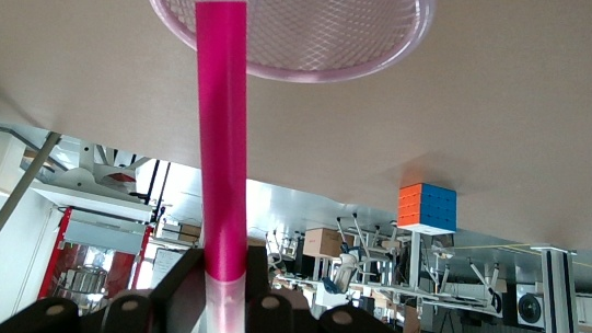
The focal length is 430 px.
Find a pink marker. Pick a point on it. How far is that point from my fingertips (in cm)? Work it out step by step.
Where the fingertips would meet: pixel (221, 270), depth ≈ 16.4 cm
Pink marker: pixel (221, 11), depth ≈ 11.6 cm
Forward = object depth - fingertip depth = 11.6 - 16.4 = -4.8 cm
Right of the fingertips ≈ 0.3 cm
Down from the fingertips ≈ -8.9 cm
Straight-line distance = √(forward² + right² + down²) = √((-4.8)² + 0.3² + (-8.9)²) = 10.1 cm
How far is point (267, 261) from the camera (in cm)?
14.6
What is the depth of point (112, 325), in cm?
10.1
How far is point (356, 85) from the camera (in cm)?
37.9
